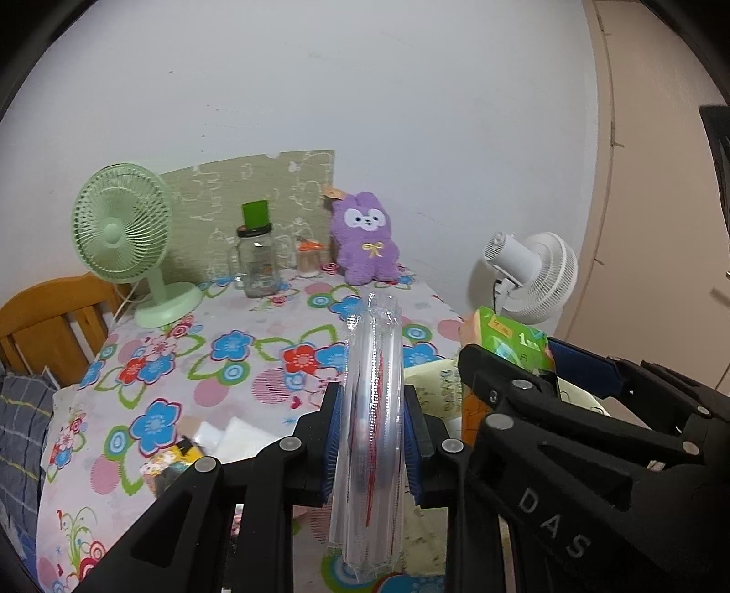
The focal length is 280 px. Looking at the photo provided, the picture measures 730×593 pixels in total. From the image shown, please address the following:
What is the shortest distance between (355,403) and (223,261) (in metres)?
0.642

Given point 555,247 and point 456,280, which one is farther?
point 456,280

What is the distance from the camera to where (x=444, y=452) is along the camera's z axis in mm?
71

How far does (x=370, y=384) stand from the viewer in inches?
3.63

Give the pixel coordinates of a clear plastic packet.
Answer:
[374,411]

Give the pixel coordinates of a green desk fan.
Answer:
(123,232)

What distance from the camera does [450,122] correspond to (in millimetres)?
586

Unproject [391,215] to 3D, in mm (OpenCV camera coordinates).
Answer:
(60, -265, 686)

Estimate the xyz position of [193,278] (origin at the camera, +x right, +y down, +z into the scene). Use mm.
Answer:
(-434, -100, 596)

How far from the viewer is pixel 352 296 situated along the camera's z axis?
0.542 m

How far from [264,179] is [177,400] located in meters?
0.486

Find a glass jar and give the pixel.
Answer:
(259, 259)

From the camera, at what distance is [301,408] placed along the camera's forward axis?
311 mm

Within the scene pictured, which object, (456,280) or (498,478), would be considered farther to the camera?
(456,280)

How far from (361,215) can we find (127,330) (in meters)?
0.568

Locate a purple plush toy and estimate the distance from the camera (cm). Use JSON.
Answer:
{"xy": [365, 241], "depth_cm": 56.7}

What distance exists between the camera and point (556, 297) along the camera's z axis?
23.88 inches

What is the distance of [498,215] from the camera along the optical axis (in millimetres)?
782

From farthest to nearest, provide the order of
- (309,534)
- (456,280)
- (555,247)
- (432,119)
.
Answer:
(456,280) → (555,247) → (432,119) → (309,534)

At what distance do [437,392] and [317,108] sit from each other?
61.5cm

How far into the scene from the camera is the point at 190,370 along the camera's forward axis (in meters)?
0.350
